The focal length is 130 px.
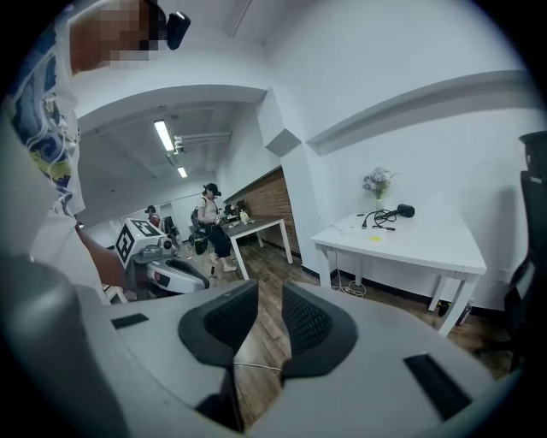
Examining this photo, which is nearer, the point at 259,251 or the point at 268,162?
the point at 268,162

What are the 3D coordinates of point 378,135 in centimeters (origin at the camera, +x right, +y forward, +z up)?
(78.3, 71.7, 60.1)

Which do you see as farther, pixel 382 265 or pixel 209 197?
pixel 209 197

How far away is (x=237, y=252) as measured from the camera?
1.551 metres

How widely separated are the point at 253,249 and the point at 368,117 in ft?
9.577

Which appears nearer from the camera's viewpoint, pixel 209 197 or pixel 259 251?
pixel 209 197

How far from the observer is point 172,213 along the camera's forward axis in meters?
4.733

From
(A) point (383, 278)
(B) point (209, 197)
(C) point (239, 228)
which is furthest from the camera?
(B) point (209, 197)

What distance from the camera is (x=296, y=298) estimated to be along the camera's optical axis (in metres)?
0.083

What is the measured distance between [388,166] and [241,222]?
206.4 cm

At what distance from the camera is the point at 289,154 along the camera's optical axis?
1.370 m

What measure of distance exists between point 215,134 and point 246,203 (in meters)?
2.110

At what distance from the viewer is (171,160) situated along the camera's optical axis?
3.412 metres

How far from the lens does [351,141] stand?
91.2cm

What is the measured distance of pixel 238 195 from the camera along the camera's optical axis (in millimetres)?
4143

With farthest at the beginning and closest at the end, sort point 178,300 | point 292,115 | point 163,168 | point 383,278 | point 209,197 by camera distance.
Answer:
point 163,168, point 209,197, point 292,115, point 383,278, point 178,300

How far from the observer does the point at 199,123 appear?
2.688 metres

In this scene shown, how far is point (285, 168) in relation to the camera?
1.511m

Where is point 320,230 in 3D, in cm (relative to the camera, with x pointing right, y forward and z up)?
(47.4, 124.3, -14.7)

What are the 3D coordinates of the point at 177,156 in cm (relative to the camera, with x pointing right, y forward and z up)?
(-322.1, 352.8, 197.3)

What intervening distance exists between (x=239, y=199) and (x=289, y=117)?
11.059 ft

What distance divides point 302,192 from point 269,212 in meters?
1.348

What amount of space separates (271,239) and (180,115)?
11.608 ft
